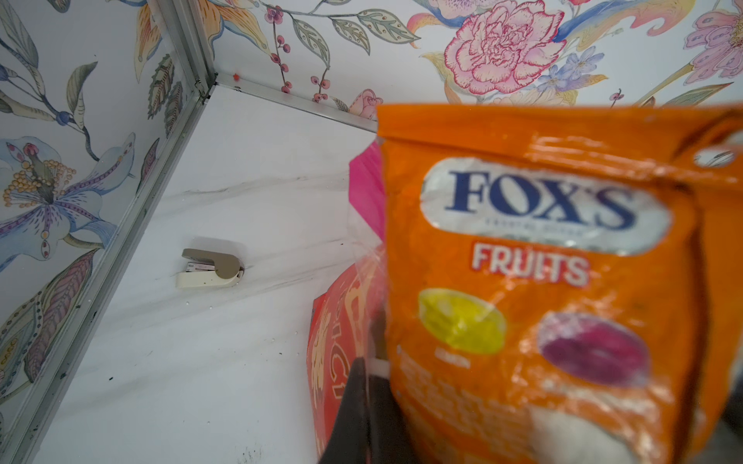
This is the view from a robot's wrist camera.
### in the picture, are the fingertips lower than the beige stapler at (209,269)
Yes.

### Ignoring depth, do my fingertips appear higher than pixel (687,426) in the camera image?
Yes.

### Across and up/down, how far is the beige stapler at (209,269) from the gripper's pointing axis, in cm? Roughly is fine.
Shift 18 centimeters left and 9 centimeters down.

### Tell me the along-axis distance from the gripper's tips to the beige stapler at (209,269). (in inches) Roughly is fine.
Estimated 7 inches.

